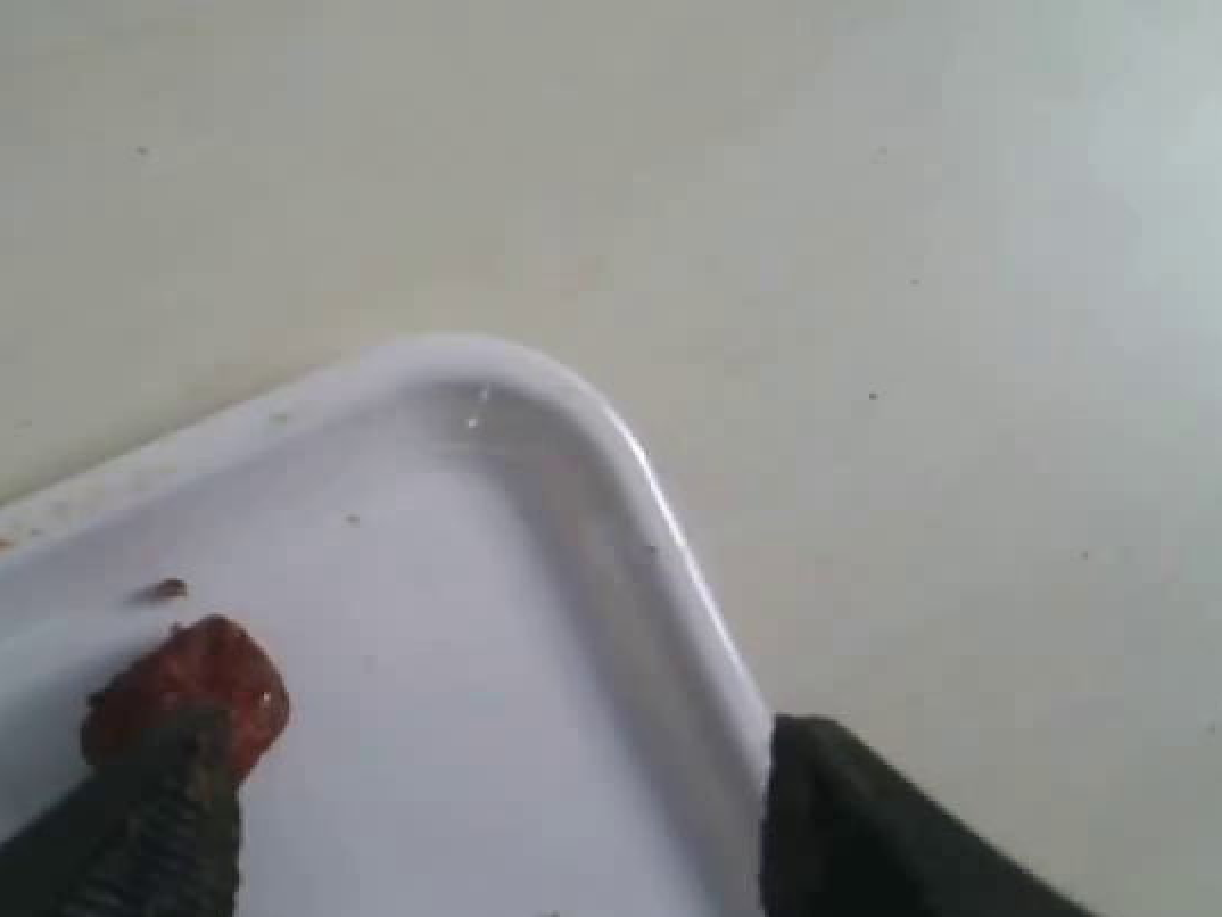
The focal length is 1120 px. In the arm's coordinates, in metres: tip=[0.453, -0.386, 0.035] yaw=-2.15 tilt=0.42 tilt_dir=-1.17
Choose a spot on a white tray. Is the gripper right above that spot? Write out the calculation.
White tray: pixel (501, 806)
Going straight down, the gripper lands at: (436, 707)
Error right in the picture ≈ 0.010 m
Error up in the picture ≈ -0.015 m
Picture right, in the arm's axes = (cos(yaw), sin(yaw)) = (cos(-2.15), sin(-2.15)) = (-0.547, -0.837)
Picture up, in the arm's axes = (-sin(yaw), cos(yaw)) = (0.837, -0.547)
Move = error right · picture right + error up · picture up = 0.010 · (-0.547, -0.837) + (-0.015) · (0.837, -0.547) = (-0.018, 0.000) m
Goal = tip + move = (0.453, -0.386) + (-0.018, 0.000) = (0.435, -0.386) m
Length of the move = √((-0.018)² + 0.000²) = 0.018 m
Lined up (within 0.02 m)? 0.018 < 0.02, so yes
